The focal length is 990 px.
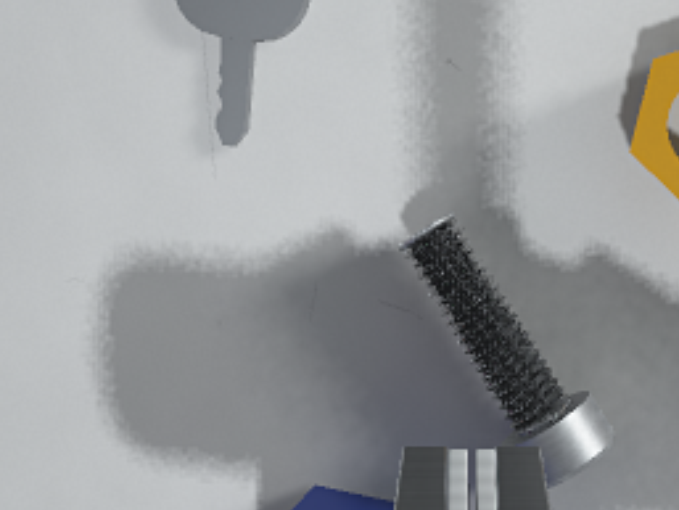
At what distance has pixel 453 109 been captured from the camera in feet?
0.583

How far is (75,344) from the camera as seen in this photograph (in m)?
0.206

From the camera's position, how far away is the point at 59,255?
0.672 ft

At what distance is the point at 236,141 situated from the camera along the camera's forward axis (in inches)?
7.40

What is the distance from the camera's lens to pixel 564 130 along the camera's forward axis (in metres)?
0.172

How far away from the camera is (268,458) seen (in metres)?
0.196

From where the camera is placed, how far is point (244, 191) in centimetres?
19.1

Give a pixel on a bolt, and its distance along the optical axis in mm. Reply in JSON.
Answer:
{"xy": [511, 358], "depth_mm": 166}
